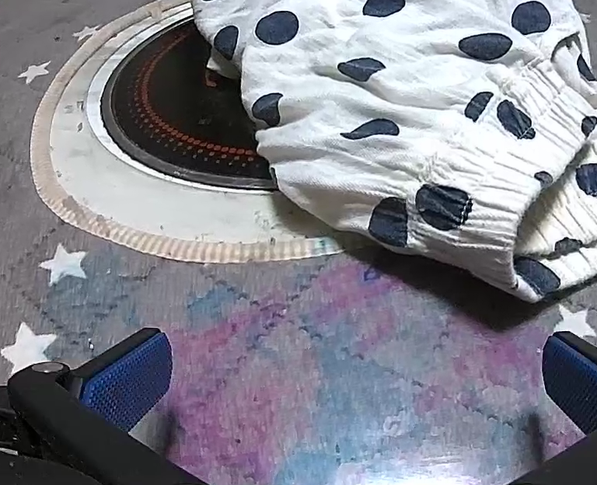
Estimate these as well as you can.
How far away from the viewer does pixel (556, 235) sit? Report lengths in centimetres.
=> 20 centimetres
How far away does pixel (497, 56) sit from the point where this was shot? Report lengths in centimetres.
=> 23 centimetres
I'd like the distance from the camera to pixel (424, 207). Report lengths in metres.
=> 0.19 metres
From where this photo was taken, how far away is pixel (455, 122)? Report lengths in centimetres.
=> 21 centimetres
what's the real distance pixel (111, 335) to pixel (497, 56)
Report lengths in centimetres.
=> 19 centimetres
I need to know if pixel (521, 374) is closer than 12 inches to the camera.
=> yes
